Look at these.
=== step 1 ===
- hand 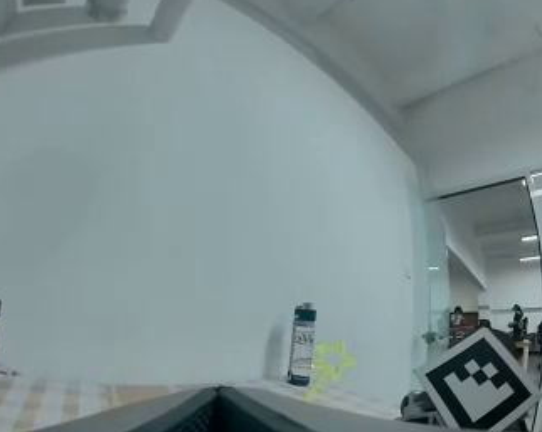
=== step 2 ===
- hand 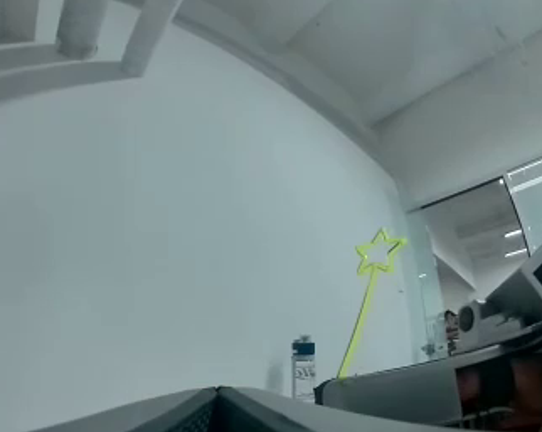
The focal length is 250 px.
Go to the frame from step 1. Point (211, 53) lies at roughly 0.95 meters from the camera.
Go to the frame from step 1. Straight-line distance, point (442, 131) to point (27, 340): 3.62 meters.
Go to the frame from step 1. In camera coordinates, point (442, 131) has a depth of 2.70 meters.
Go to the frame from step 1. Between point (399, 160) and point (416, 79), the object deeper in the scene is point (416, 79).
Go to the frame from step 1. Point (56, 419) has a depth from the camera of 0.23 meters.
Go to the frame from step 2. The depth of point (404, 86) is 2.70 meters.
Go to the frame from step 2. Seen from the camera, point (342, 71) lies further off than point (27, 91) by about 2.02 meters.
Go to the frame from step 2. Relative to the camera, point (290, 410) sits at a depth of 0.07 meters.
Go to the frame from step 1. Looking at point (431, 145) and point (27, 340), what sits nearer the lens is point (27, 340).
